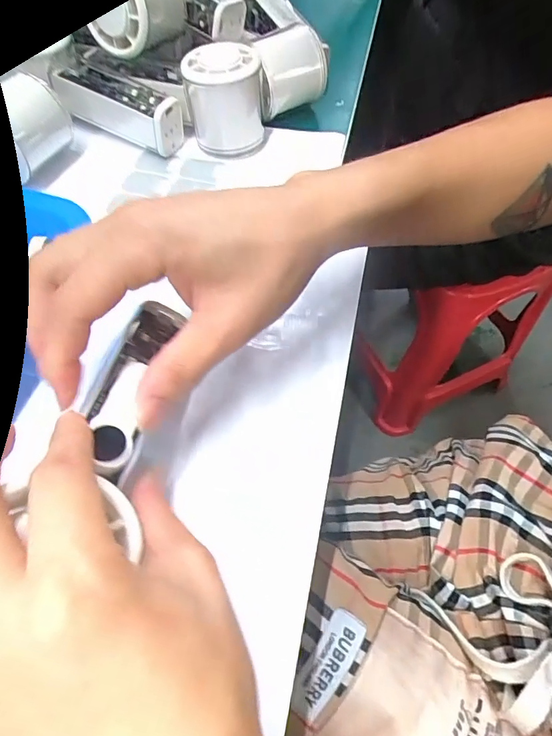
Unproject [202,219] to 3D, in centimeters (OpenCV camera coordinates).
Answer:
(-2.7, -5.6, 16.5)

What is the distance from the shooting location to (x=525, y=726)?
24.2cm

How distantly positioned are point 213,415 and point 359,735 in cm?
19.9

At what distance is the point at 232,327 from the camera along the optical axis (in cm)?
17.3

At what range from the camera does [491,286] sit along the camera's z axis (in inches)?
27.04

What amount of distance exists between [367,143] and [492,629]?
0.56 m

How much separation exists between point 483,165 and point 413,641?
282 mm

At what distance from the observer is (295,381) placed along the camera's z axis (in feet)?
0.87

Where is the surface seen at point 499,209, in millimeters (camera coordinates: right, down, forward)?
(125, -89, 247)

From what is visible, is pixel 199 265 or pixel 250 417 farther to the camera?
pixel 250 417

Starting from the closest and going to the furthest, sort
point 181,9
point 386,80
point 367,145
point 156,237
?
point 156,237 < point 181,9 < point 386,80 < point 367,145

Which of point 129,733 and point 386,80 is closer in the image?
point 129,733

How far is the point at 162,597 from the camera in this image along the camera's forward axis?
0.406 feet

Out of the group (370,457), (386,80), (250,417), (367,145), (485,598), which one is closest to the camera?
(250,417)

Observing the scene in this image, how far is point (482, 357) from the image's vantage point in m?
1.22

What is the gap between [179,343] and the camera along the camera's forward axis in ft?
0.58

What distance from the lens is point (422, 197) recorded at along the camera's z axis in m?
0.21

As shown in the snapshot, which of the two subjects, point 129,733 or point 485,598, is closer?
point 129,733

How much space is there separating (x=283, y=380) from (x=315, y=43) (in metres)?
0.28

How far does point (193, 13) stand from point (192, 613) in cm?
42.1

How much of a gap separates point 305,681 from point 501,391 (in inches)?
39.96

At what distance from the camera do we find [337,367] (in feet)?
0.89

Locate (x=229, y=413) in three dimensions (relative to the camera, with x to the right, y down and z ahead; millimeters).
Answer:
(-26, 25, 242)
